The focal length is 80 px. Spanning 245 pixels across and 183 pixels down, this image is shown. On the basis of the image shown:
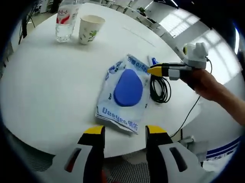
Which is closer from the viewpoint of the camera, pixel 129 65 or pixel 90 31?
pixel 90 31

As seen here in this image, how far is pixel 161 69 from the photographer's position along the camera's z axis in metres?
0.208

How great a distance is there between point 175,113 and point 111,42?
40.4 centimetres

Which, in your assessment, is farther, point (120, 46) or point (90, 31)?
point (120, 46)

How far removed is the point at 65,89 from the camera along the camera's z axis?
128 millimetres

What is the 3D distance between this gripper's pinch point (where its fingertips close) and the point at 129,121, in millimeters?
48

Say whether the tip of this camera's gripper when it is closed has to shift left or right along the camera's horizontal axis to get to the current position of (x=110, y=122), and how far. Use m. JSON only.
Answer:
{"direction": "left", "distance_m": 0.028}

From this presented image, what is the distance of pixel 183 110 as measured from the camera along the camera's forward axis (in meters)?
0.391

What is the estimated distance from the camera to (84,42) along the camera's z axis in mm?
180

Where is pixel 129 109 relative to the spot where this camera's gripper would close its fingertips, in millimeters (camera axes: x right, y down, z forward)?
(13, -8, 60)

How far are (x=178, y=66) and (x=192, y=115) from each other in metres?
0.657

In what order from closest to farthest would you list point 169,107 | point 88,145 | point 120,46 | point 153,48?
point 88,145 < point 120,46 < point 169,107 < point 153,48

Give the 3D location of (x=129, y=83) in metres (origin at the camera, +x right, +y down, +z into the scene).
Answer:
(0.011, -0.019, 0.210)

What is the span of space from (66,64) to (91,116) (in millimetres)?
132

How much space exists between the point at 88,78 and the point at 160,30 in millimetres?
3733

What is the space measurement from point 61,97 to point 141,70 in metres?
0.232

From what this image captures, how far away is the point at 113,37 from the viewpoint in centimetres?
27.8

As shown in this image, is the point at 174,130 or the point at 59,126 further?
the point at 174,130

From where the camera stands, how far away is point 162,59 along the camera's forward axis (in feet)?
1.574

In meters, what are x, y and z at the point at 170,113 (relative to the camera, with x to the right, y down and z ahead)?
(0.187, 0.091, 0.292)

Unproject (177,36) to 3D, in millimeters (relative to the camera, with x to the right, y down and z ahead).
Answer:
(2167, -2263, 2265)

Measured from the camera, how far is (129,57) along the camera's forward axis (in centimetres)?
24.1

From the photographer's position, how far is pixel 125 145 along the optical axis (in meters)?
0.151

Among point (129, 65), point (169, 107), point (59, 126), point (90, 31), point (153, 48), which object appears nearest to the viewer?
point (59, 126)

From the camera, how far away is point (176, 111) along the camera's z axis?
33.0 cm

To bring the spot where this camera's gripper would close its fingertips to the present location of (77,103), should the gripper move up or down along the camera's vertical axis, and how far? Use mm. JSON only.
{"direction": "up", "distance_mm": 26}

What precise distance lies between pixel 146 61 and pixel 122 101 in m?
0.234
